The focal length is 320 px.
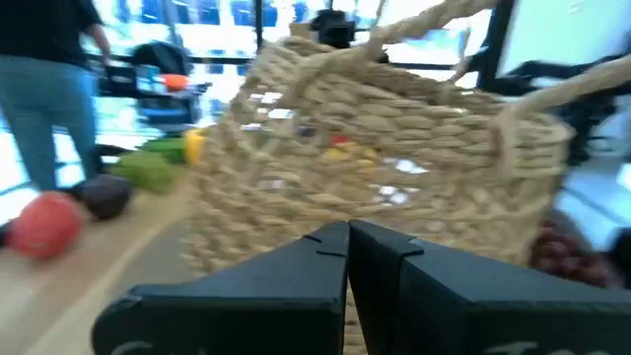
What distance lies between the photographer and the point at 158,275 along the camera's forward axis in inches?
13.58

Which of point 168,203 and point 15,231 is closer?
point 15,231

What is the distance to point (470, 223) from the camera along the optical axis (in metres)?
0.177

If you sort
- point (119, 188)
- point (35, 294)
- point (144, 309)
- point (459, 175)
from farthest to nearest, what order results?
point (119, 188), point (35, 294), point (459, 175), point (144, 309)

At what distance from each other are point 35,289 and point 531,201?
453 millimetres

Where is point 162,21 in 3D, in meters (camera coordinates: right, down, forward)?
(-1.367, -1.389, 2.774)

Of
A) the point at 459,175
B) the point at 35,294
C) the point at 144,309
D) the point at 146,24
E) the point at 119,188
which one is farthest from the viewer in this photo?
the point at 146,24

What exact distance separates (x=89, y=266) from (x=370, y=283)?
0.400m

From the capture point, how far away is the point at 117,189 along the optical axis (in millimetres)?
452

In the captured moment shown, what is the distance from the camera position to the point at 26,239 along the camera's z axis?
357 millimetres

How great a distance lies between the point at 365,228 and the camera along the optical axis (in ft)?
0.283

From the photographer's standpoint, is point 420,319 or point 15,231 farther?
point 15,231

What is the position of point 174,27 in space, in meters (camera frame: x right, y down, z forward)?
(-1.279, -1.353, 2.810)

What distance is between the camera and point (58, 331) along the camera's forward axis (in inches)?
10.96

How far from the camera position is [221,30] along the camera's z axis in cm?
292.2

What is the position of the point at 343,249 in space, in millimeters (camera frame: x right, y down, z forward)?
(5, 15, 67)

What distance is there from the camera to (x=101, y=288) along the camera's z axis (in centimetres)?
32.8

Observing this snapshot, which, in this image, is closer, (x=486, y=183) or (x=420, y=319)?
(x=420, y=319)

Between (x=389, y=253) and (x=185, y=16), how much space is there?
3.330 m

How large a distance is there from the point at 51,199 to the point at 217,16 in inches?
116.58

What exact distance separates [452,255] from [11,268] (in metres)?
0.483

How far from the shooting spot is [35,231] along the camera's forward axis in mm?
359
